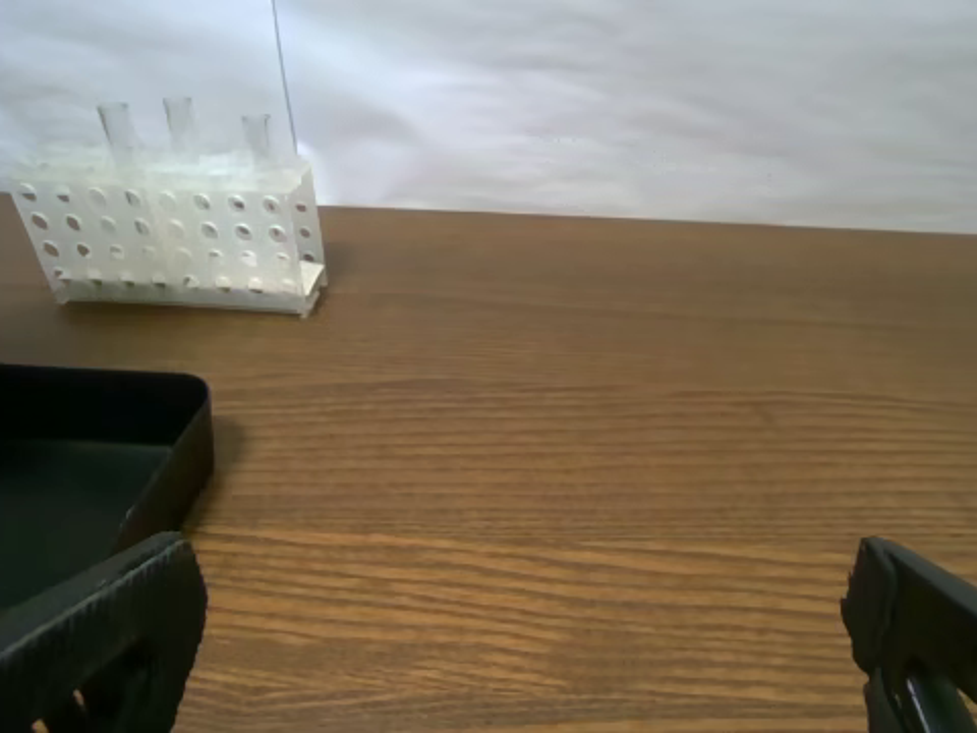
1. Is the black tray located at x=43, y=461 left or right of the robot hand?
Left.
2. What's the approach distance from the fingertips to the black tray located at x=43, y=461? (Unit: cm) No need to be exact.
16 centimeters.
